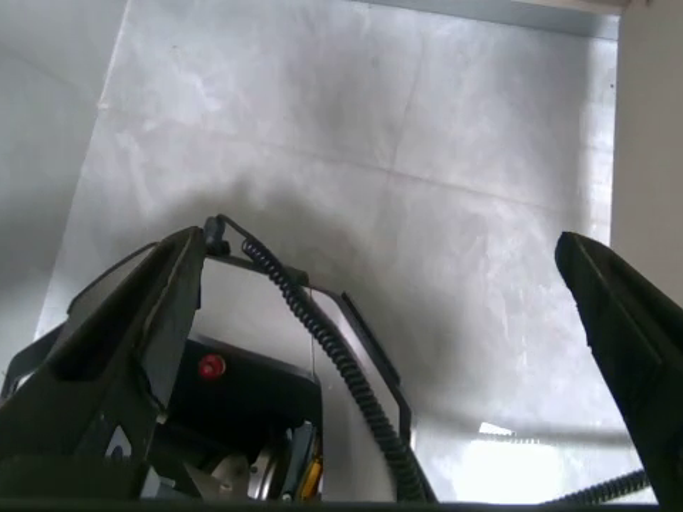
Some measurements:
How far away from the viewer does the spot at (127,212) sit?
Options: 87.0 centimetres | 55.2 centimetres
87.0 centimetres
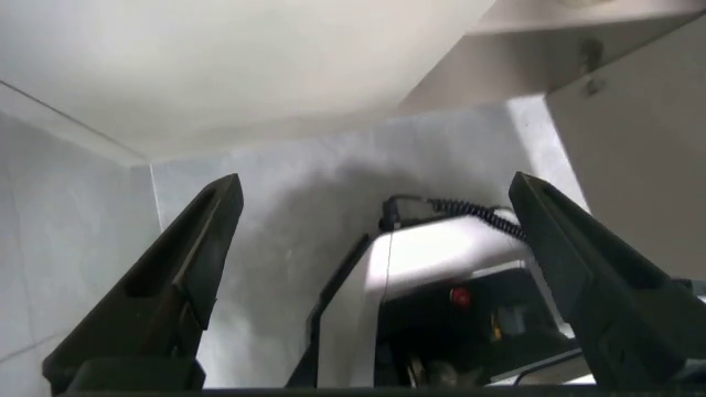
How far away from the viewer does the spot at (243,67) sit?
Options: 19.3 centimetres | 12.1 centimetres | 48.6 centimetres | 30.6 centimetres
30.6 centimetres
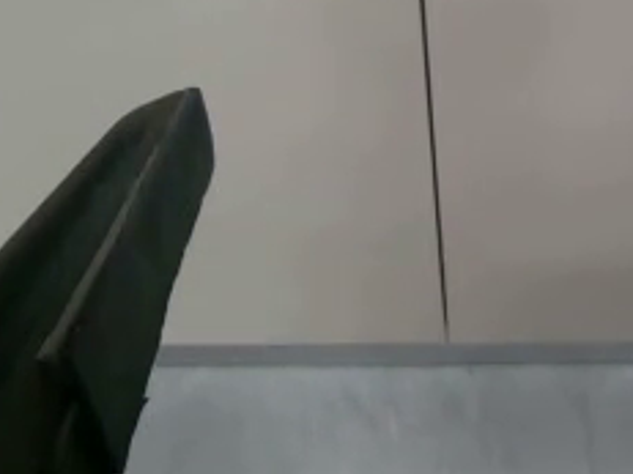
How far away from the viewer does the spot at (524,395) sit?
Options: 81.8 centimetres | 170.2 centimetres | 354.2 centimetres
81.8 centimetres
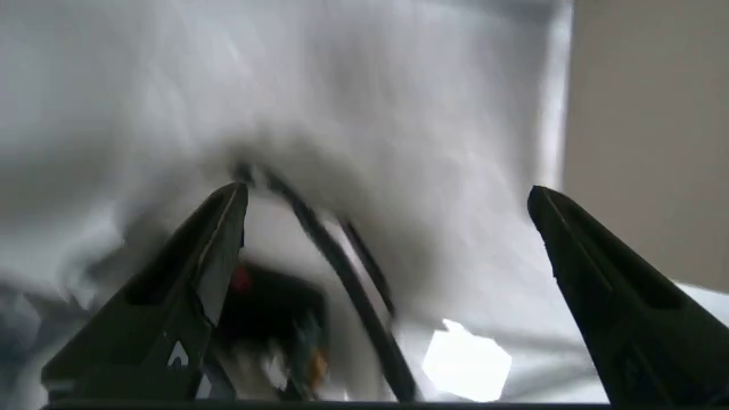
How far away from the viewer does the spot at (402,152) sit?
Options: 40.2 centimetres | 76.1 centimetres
76.1 centimetres
